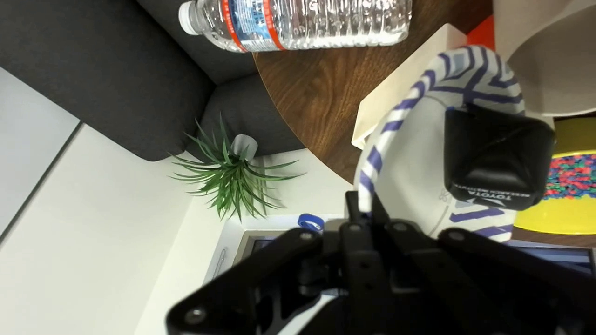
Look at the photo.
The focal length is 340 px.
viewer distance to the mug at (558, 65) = 22 centimeters.
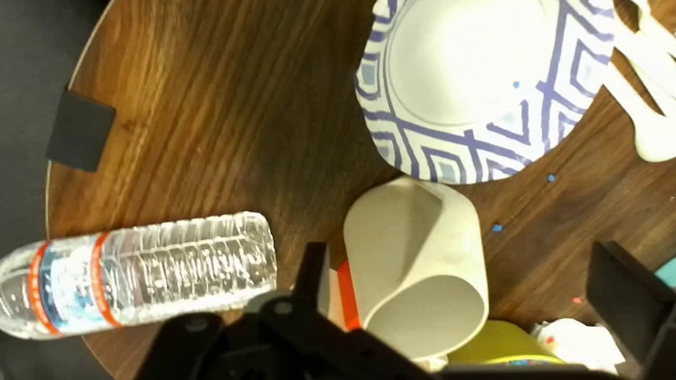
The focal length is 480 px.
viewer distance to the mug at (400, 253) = 28 centimeters.
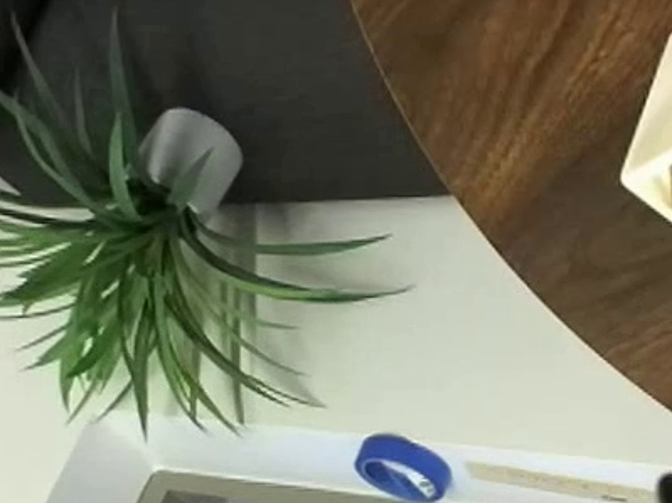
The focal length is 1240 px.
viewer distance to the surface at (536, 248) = 51 centimeters.
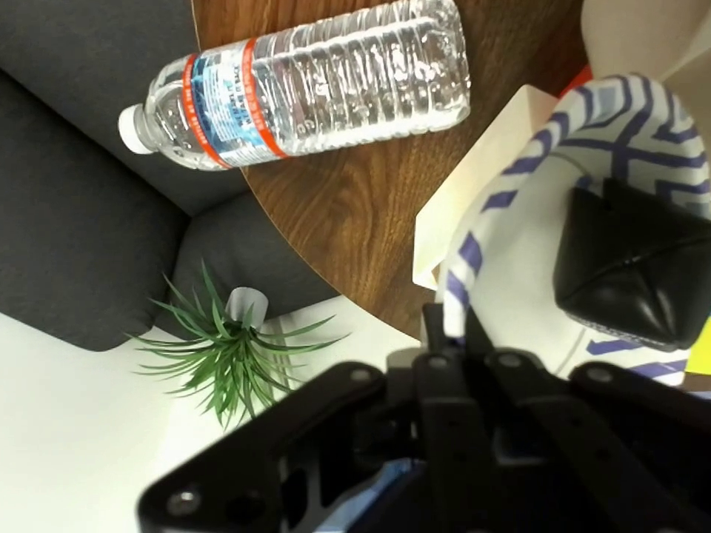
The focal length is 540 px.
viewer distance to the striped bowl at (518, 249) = 19 centimeters.
